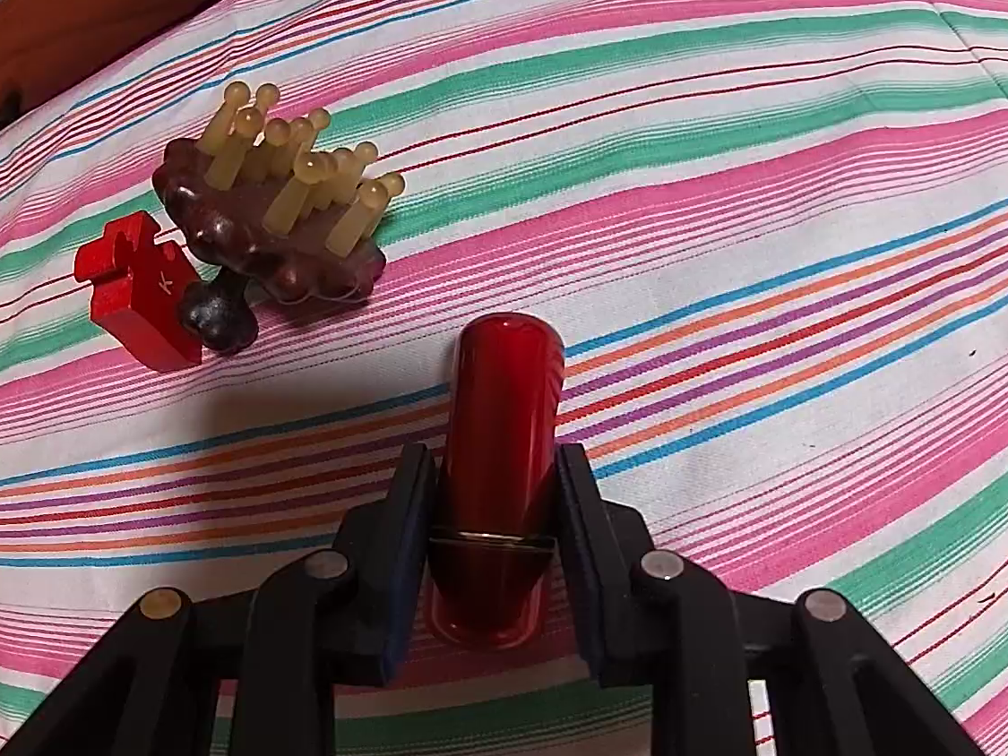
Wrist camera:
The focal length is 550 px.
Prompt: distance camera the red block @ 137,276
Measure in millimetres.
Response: 122 millimetres

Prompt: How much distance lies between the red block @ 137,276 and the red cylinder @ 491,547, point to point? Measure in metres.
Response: 0.110 metres

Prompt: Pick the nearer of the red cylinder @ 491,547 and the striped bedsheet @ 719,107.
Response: the red cylinder

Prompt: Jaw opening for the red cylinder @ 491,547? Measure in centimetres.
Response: 2.3 centimetres

